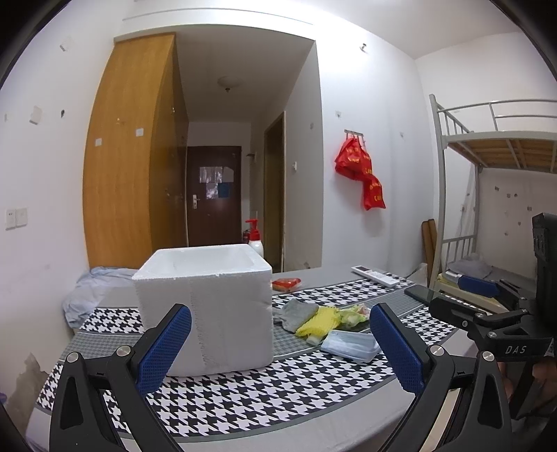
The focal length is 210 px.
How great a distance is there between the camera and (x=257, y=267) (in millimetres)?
268

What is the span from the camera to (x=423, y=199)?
1.98 metres

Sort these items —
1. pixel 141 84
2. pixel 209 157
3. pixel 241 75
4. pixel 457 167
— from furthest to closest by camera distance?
pixel 209 157
pixel 241 75
pixel 457 167
pixel 141 84

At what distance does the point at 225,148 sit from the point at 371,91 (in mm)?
2885

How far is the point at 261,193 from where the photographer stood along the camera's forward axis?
3.22 metres

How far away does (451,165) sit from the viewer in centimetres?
173.0

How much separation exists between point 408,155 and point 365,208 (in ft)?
2.94

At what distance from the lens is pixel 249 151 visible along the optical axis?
3830 mm

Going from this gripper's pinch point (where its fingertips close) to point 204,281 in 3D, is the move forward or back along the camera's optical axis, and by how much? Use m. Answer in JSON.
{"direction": "forward", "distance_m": 0.105}

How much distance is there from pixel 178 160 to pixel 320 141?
2047 millimetres

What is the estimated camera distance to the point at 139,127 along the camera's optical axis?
3.668 feet

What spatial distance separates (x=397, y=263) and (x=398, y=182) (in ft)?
2.68

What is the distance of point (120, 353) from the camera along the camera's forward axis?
6.1cm

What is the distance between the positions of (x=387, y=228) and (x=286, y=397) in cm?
193.0

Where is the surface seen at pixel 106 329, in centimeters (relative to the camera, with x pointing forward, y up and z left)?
(32.0, -18.8, 37.4)

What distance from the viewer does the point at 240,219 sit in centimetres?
402.5

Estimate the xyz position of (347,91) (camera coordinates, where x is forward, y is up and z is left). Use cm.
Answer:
(147.2, 132.2, -59.1)

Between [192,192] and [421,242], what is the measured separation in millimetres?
3696

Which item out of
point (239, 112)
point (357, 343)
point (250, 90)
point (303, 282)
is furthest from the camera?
point (239, 112)

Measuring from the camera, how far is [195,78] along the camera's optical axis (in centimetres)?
190.4

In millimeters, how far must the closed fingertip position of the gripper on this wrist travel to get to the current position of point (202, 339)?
179

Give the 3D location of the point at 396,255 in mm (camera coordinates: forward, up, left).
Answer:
(1944, -134, -1176)

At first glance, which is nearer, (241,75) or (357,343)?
(357,343)

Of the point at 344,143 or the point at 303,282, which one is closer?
the point at 303,282

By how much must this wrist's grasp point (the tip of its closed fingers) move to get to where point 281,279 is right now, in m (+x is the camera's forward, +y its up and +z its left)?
(0.479, -0.073, -0.004)

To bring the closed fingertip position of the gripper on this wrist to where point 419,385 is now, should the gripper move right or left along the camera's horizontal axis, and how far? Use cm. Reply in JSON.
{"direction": "right", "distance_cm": 5.4}

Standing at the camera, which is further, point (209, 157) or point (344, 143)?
point (209, 157)
